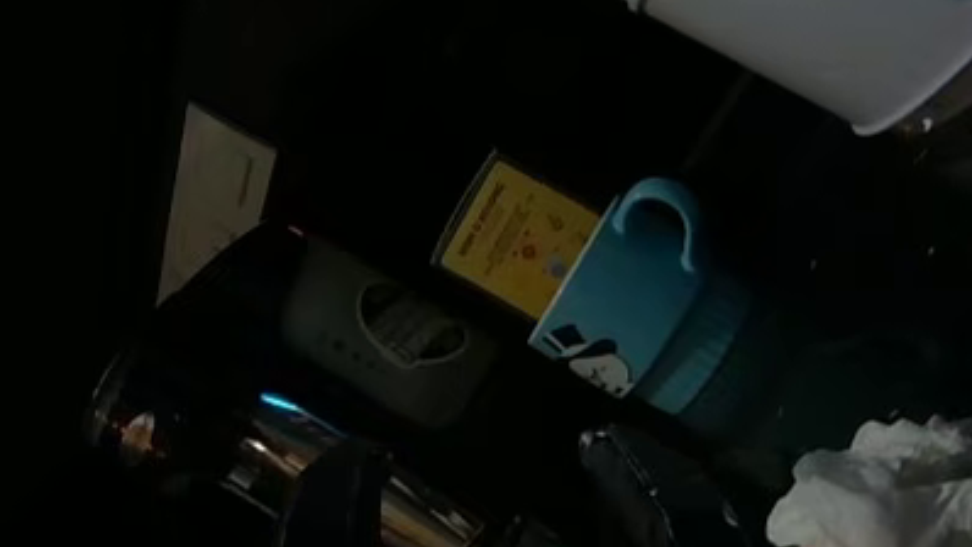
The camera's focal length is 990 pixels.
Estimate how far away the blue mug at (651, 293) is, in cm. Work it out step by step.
Physical size ~ 8.3 cm
Edges: (584, 251), (731, 343)
Size in pixels = sqrt((731 - 584)**2 + (343 - 251)**2) = 173 px
Distance = focal length * physical size / size in pixels = 990 * 8.3 / 173 = 47.5 cm
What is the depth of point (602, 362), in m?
0.492
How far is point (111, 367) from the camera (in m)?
0.556
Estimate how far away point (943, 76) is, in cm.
31.6
